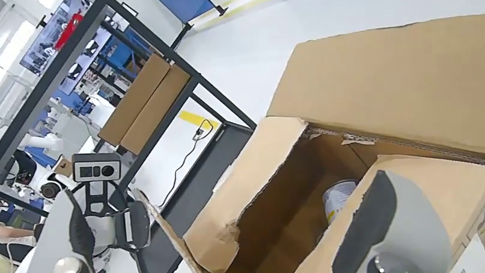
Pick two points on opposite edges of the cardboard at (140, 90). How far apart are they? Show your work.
Real size ≈ 29.3 cm
Edges: (107, 141), (162, 58)
Size in the image = sqrt((162 - 107)^2 + (141 - 58)^2) = 100 px
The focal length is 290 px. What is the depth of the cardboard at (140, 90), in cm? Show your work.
Distance from the camera = focal length * real size / size in the image = 290 * 29.3 / 100 = 85.0 cm
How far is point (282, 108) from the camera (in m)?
0.42
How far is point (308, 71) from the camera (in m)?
0.40
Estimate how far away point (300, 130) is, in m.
0.37
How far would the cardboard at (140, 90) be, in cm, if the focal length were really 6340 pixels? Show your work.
Distance from the camera = focal length * real size / size in the image = 6340 * 29.3 / 100 = 1857.6 cm
